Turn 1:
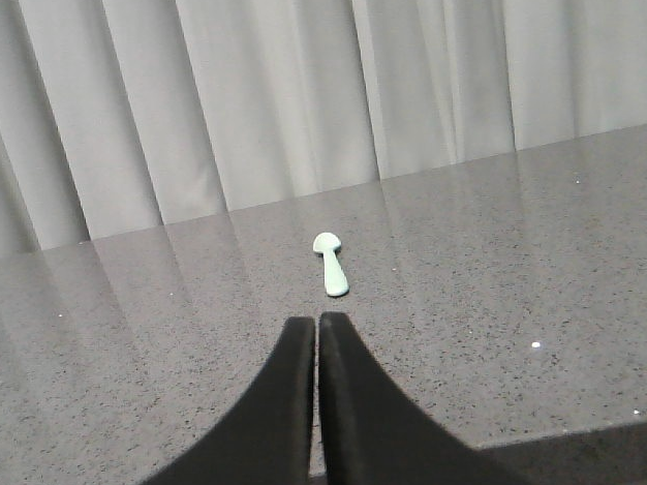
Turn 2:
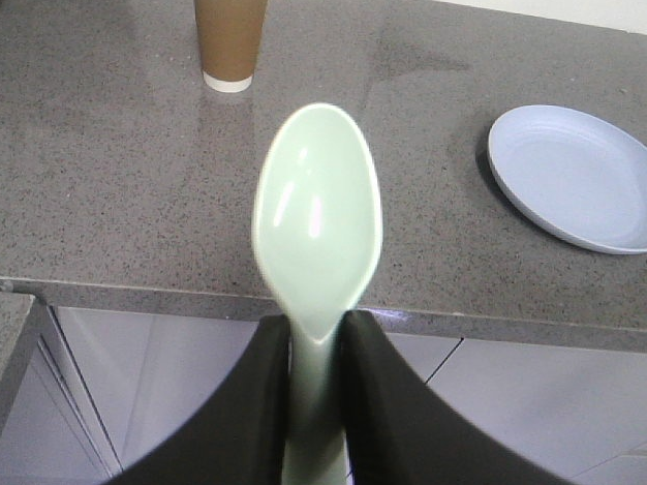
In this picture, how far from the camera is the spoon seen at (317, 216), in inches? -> 5.4in
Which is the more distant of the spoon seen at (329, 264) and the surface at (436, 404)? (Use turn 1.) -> the spoon seen at (329, 264)
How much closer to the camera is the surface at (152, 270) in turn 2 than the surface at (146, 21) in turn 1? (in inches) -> 16.2in
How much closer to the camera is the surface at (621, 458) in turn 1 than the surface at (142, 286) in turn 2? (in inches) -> 4.1in
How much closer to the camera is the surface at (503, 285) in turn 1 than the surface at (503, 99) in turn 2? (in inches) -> 7.5in
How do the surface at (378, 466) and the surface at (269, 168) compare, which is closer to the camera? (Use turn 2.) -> the surface at (378, 466)
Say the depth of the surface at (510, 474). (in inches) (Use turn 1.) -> 2.5in
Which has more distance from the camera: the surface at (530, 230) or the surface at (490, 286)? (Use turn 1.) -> the surface at (530, 230)
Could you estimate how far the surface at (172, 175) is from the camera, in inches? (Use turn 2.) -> 19.9in
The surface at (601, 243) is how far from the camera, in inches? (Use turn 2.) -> 19.6in
